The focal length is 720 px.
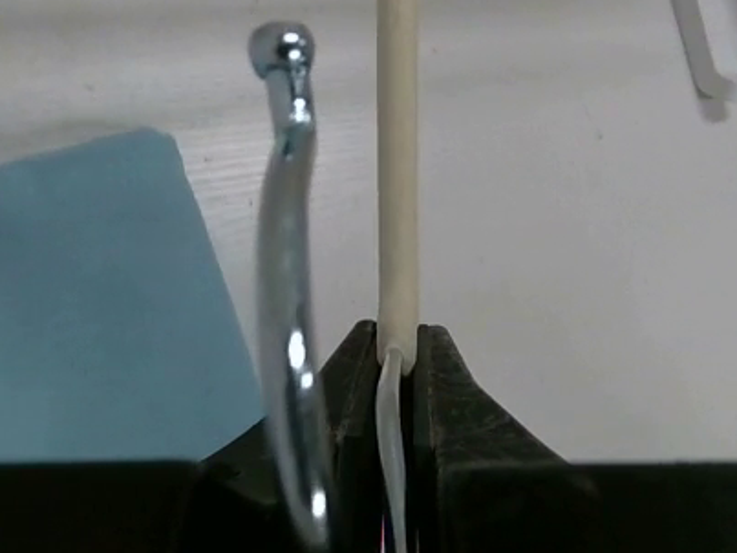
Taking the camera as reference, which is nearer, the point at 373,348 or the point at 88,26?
the point at 373,348

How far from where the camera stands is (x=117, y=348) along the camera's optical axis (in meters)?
0.296

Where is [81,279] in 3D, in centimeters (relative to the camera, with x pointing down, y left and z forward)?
(0.1, 11.3, 29.4)

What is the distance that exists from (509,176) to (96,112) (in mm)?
218

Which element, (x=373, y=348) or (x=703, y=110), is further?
(x=703, y=110)

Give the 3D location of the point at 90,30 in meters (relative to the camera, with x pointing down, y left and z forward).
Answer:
(-0.108, 0.121, 0.322)

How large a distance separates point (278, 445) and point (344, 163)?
0.289 m

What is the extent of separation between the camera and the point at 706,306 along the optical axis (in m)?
0.458

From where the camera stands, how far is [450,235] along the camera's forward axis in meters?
0.383

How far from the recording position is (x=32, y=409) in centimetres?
27.9

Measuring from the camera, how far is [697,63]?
0.490m

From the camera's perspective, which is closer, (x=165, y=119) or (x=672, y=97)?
(x=165, y=119)

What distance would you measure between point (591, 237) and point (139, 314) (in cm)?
26.3

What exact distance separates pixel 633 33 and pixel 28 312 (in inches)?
16.03

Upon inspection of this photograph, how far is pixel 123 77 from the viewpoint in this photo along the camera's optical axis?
0.324 metres

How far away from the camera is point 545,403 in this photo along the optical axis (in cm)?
39.1

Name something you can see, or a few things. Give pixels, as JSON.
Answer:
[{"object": "hanger", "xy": [397, 30]}]

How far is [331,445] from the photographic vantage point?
0.278ft
